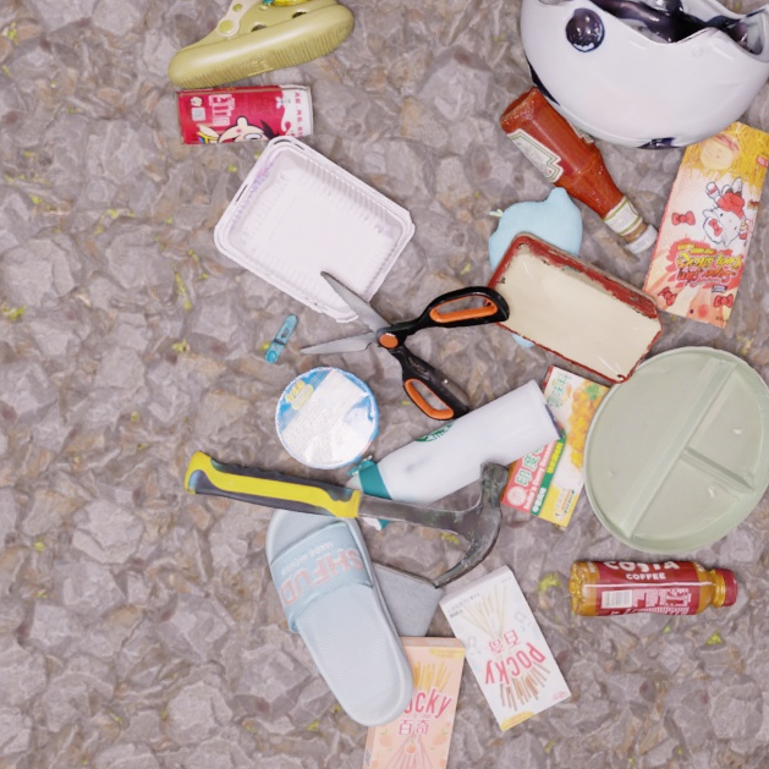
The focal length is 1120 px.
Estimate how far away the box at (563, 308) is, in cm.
111.7
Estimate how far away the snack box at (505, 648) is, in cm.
120.1
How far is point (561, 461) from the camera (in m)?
1.179
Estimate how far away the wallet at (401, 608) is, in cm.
117.6
